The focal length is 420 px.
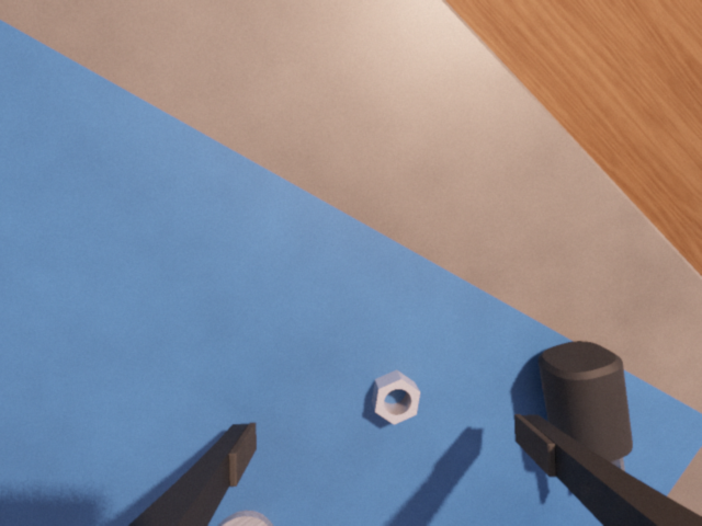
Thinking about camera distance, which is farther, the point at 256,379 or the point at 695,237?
the point at 695,237

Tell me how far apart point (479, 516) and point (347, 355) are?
0.315 feet

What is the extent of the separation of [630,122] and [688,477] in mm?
1009

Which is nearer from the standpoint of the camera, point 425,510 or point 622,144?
point 425,510

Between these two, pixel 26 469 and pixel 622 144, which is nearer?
pixel 26 469

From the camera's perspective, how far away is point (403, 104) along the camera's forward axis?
148mm

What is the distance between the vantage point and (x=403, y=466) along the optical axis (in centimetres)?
17.3

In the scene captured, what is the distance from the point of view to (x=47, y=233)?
0.142 m

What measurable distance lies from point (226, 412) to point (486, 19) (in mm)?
987

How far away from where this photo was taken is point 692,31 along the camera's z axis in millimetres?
946

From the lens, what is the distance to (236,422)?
162mm

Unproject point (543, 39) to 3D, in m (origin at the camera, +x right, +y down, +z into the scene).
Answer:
(0.417, -0.484, 0.911)

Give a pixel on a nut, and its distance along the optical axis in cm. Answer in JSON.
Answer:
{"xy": [399, 407], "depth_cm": 16.4}

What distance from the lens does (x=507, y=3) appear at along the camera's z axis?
89.0 centimetres

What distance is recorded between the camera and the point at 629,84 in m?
0.951

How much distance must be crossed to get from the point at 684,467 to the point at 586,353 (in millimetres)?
91

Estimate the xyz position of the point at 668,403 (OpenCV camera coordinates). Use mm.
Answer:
(138, 61, 183)

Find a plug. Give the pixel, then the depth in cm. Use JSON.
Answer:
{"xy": [588, 397], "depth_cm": 14.7}

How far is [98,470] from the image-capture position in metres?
0.159
